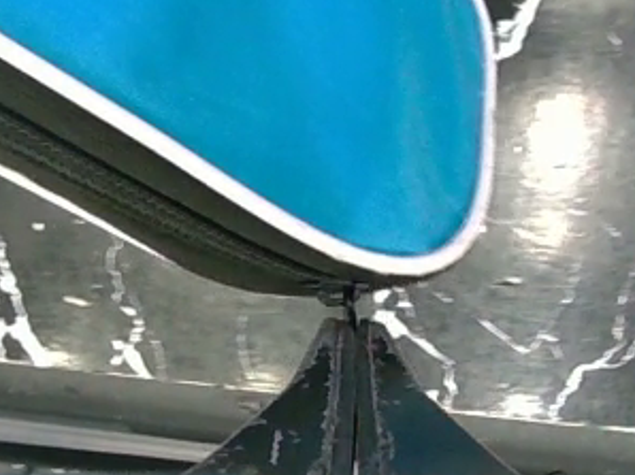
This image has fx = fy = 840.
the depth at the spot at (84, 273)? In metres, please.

0.26 metres.

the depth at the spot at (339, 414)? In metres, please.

0.10 metres.

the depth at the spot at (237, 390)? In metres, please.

0.27 metres.

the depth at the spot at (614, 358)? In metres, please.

0.24 metres.

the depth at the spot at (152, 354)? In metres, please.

0.27 metres.

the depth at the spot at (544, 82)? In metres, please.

0.20 metres.

